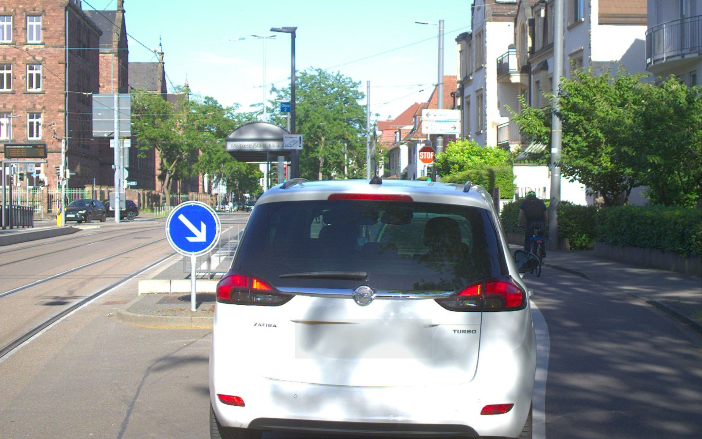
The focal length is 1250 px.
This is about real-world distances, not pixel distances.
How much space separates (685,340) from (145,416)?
7.59m

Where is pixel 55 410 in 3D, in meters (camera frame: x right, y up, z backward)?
(-2.11, -1.40, -9.01)

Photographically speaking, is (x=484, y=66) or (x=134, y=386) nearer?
(x=134, y=386)

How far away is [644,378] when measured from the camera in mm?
11210

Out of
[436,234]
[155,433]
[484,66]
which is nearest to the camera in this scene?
[436,234]

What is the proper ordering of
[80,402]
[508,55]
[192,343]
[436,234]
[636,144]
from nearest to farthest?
[436,234], [80,402], [192,343], [636,144], [508,55]

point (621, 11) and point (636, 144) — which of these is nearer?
point (636, 144)

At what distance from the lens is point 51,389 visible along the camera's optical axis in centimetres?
1010

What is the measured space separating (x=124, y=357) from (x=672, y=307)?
29.4ft

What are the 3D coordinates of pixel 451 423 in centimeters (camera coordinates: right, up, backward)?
(52, -104, -629)

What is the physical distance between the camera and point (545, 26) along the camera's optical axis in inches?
2493

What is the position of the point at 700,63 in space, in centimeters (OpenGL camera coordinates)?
(1037, 444, -3696)

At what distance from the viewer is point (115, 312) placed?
16317 mm

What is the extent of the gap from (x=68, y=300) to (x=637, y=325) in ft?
27.0

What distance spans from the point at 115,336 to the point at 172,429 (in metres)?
5.57

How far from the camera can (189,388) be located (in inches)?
395

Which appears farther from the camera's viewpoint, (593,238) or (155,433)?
(593,238)

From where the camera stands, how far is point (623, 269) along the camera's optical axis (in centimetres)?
2611

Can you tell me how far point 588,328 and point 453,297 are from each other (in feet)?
30.3

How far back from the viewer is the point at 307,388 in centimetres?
645

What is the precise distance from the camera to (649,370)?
1176cm

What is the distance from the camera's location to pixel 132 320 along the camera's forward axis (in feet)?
48.7

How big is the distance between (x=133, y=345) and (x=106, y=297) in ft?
20.6
